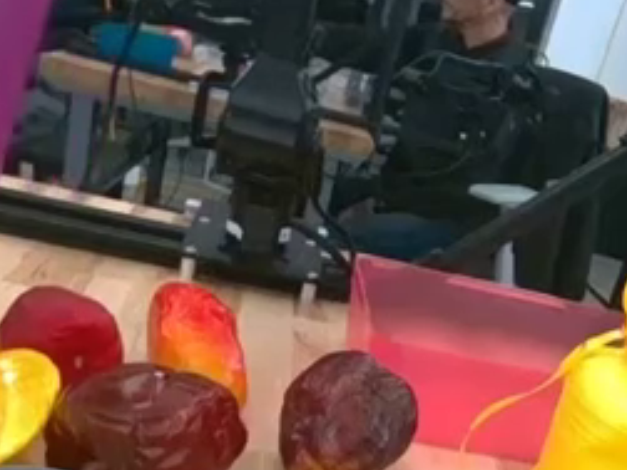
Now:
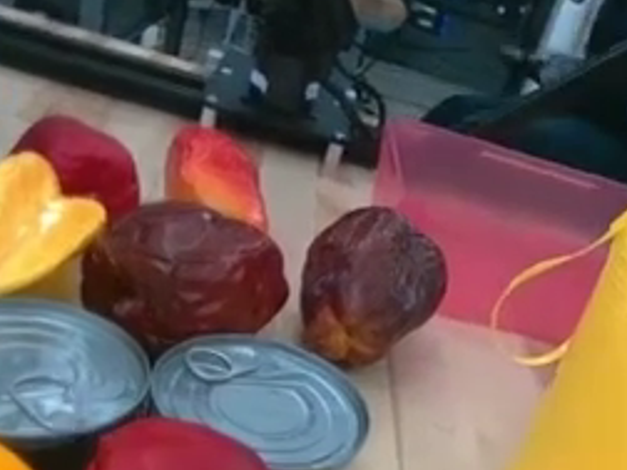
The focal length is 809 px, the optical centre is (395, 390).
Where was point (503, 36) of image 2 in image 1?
[467, 159]
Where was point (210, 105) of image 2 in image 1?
[189, 255]
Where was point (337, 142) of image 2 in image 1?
[310, 282]
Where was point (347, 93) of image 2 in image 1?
[319, 231]
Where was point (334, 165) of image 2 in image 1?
[309, 303]
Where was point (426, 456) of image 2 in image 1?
out of view
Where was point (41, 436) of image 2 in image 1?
out of view
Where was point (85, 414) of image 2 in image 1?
out of view
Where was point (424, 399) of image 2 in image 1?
out of view
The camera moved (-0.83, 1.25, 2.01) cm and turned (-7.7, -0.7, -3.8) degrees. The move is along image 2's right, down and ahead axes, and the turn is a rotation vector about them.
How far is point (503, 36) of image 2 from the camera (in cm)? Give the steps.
Match in image 1: (467, 159)
Lens distortion: small
Corrected for the turn = (467, 159) rotated by (7.7, 0.7, 3.8) degrees = (500, 42)
Shift in y = 42 − 36 = 6 px, too small to triangulate
Depth by eye ≈ 197.4 cm
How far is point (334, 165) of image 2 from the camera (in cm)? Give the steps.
Match in image 1: (309, 303)
Lens distortion: small
Corrected for the turn = (309, 303) rotated by (7.7, 0.7, 3.8) degrees = (327, 186)
Shift in y = 186 − 165 = 21 px
Pixels from centre = 186 − 390 = -204 px
Depth = (focal length × move down − pixels from centre × move ahead) / shift = (809 × 1.25 − (-204) × 2.01) / 21 = (1011.25 − (-410.04)) / 21 = 1421.29 / 21 = 67.7 cm
